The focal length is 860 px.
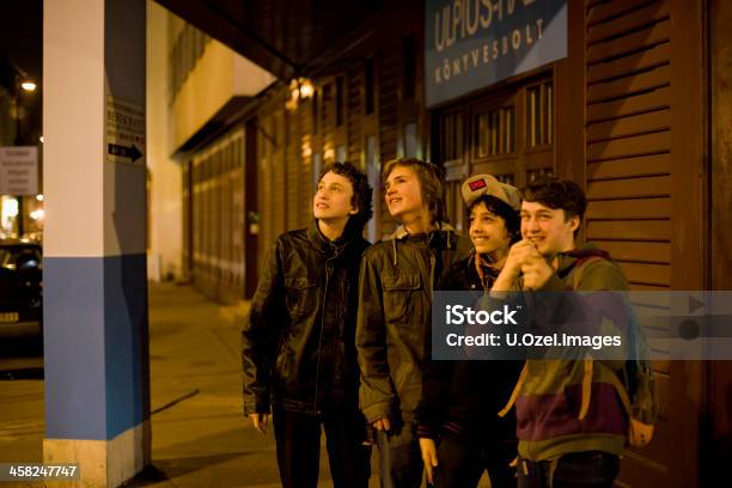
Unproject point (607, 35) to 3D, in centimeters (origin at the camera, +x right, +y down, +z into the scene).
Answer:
(155, -135, 552)

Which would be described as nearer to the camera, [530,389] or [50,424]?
[530,389]

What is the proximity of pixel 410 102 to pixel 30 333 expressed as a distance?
7.26 metres

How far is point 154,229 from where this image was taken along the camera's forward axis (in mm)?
34000

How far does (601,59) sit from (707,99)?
1125 millimetres

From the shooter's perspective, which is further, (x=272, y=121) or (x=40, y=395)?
(x=272, y=121)

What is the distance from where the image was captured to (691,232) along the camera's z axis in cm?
466

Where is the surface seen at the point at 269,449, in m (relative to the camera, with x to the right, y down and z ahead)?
(-0.76, 1.63, 6.80)

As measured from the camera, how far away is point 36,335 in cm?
1286

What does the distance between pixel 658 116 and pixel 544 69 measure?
1.39m

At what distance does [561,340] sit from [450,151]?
556 centimetres

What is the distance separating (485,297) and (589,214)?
2.78 metres

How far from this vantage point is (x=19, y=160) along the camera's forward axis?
10133 millimetres

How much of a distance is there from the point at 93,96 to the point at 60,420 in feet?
6.97

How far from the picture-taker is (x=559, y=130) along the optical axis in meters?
6.01

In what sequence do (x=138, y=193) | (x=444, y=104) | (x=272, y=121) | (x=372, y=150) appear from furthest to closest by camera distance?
(x=272, y=121) > (x=372, y=150) > (x=444, y=104) > (x=138, y=193)

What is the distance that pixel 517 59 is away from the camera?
6598 mm

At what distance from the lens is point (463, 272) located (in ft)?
11.2

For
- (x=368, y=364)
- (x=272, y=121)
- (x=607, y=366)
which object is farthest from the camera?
(x=272, y=121)

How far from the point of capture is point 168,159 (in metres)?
32.4

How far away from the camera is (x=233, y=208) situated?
19.6 meters

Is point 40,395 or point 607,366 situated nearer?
point 607,366

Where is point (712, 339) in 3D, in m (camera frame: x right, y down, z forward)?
(1.86, 0.51, 4.60)
